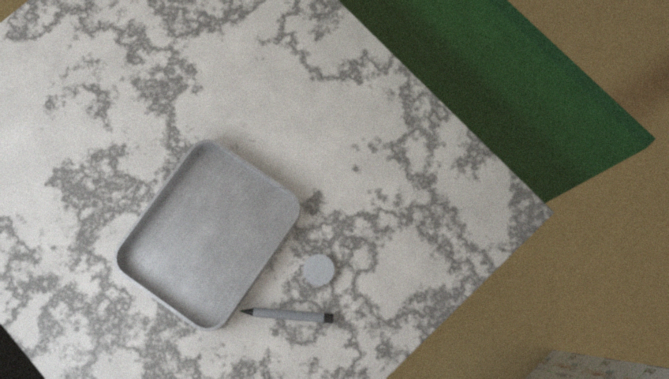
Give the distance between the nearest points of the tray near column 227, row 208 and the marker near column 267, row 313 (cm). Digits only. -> 0.5
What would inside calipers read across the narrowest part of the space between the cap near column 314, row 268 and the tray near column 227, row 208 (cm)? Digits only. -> 4.5
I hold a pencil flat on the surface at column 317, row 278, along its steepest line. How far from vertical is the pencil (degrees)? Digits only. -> 90
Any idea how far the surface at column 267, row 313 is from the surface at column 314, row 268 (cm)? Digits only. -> 9.5
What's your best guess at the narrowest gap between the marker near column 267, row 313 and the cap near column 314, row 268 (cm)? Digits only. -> 3.9
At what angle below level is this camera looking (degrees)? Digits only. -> 79
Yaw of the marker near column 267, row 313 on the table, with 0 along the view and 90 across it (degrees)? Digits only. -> 84
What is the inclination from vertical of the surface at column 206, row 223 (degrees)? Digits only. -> 90
